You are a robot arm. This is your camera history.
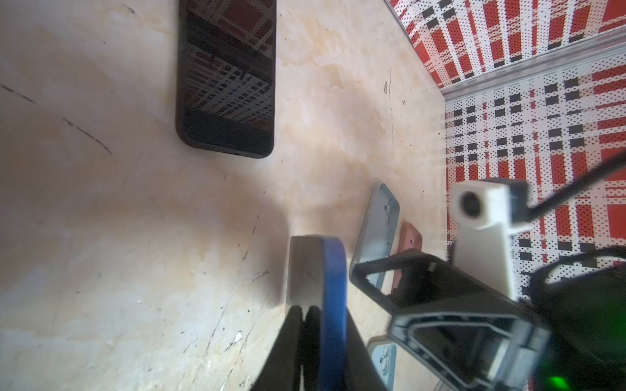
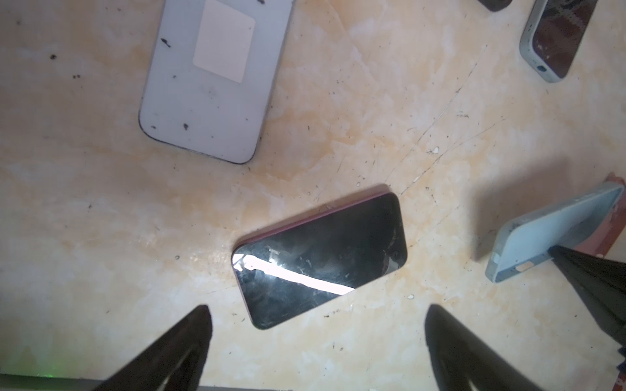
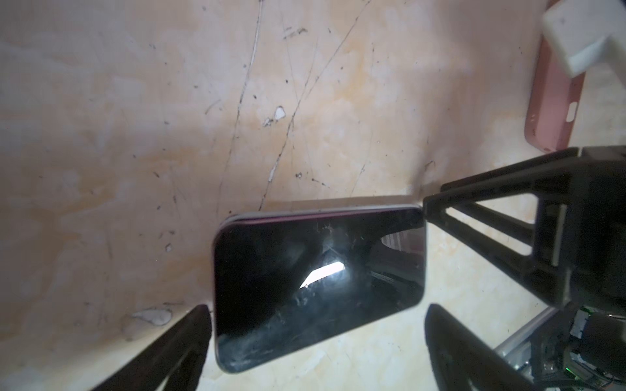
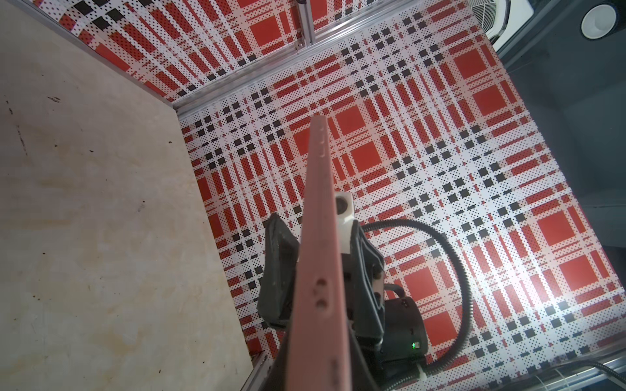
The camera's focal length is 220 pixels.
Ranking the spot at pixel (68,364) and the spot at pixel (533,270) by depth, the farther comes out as the spot at pixel (533,270).
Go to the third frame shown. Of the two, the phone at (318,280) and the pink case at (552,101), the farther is the pink case.
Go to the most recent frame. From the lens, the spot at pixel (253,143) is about 68.4 centimeters away.
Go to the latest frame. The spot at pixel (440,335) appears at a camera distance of 57.7 centimeters.
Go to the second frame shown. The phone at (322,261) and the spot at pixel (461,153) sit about 17.5 centimeters from each other.
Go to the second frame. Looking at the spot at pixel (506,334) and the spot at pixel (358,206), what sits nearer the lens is the spot at pixel (358,206).
